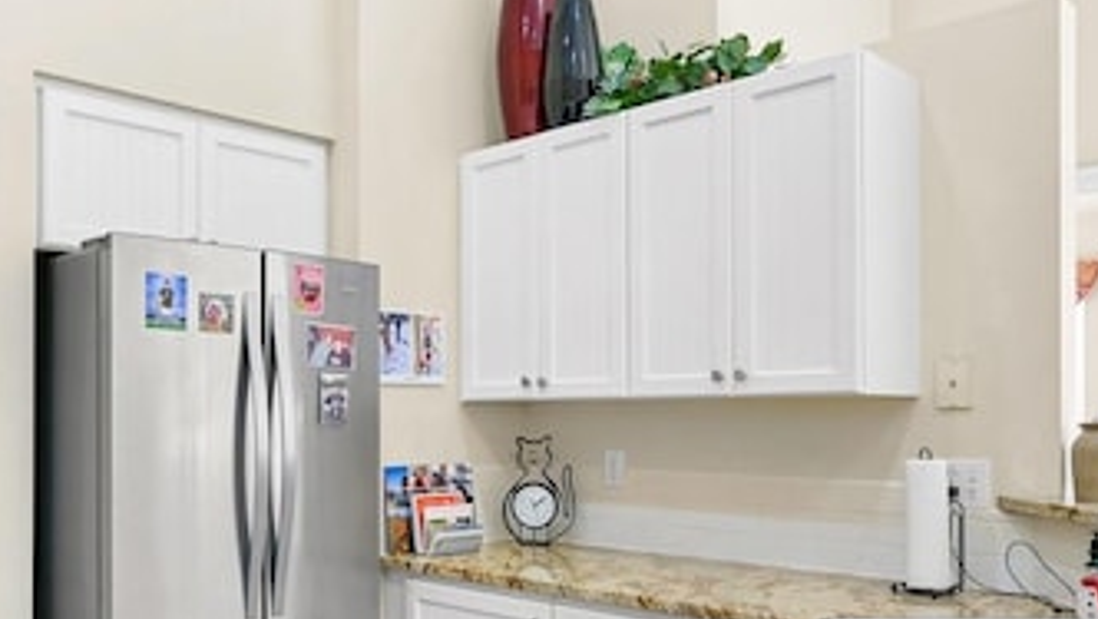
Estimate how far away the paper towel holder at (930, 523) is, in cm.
270.6
